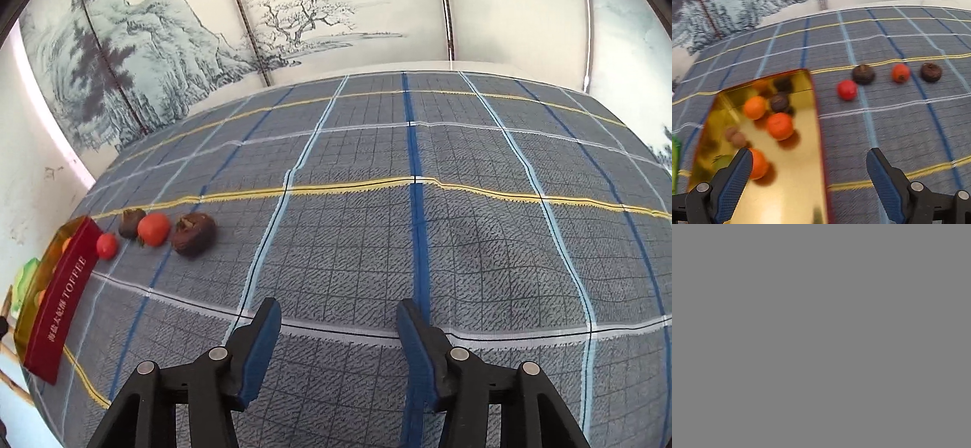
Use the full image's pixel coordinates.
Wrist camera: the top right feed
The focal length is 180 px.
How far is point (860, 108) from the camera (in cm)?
26.5
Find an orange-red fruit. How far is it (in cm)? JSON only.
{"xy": [900, 73], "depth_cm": 26.3}
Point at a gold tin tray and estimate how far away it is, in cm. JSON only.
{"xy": [781, 210], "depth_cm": 18.7}
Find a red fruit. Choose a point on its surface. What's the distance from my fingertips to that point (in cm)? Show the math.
Where the fingertips would meet: pixel (809, 149), depth ≈ 13.1 cm
Red fruit: pixel (847, 89), depth ≈ 26.6 cm
Forward = object depth - fingertip depth = 26.6 - 13.1 = 13.5 cm
Right of the fingertips ≈ 5.6 cm
Down from the fingertips ≈ -5.4 cm
Straight-line distance = sqrt(forward^2 + right^2 + down^2) = sqrt(13.5^2 + 5.6^2 + (-5.4)^2) = 15.6 cm
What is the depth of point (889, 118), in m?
0.239
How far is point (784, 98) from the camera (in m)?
0.283
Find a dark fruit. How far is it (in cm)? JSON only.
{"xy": [780, 102], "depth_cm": 28.0}
